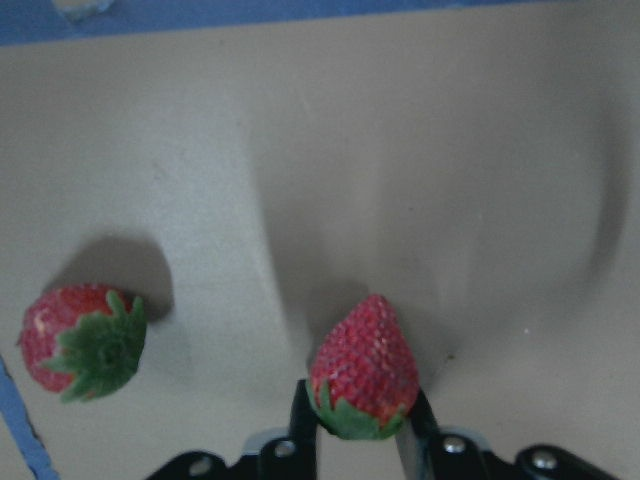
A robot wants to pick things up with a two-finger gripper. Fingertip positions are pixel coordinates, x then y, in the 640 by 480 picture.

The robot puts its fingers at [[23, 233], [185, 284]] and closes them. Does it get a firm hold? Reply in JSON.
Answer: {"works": false, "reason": "slips"}

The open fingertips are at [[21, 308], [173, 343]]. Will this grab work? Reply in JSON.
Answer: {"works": true}

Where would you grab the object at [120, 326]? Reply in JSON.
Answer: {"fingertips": [[7, 267], [181, 365]]}

